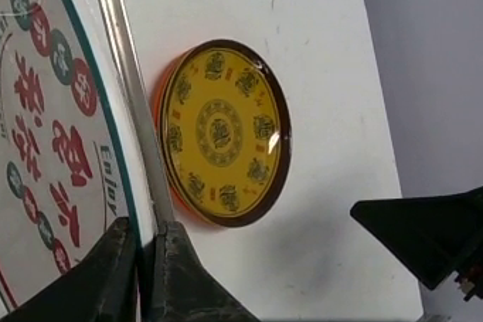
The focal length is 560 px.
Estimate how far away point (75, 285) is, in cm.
9.6
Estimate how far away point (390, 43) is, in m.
0.68
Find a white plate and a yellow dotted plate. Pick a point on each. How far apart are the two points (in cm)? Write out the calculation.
White plate: at (43, 143), depth: about 19.0 cm
Yellow dotted plate: at (223, 118), depth: about 46.3 cm
Offset across the image: about 9.4 cm
Depth offset = 46.3 - 19.0 = 27.3 cm
Distance = sqrt(offset across the image^2 + depth offset^2) = sqrt(9.4^2 + 27.3^2) = 28.9 cm
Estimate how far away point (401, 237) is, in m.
0.38
